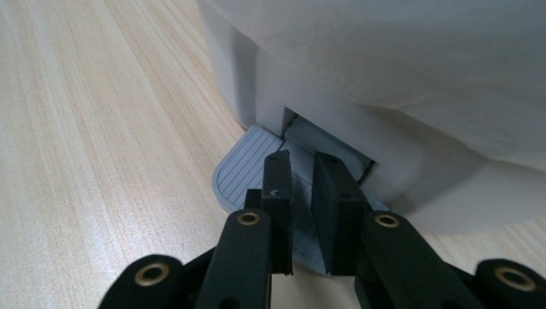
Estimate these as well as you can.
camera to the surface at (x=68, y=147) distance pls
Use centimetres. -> approx. 12.8 cm
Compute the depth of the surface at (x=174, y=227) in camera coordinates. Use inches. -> approx. 4.5 in
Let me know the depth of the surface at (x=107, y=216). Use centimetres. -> approx. 11.4 cm
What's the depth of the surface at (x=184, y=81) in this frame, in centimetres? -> approx. 15.1 cm
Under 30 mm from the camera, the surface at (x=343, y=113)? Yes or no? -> no
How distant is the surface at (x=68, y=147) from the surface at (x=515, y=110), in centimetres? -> approx. 15.5 cm
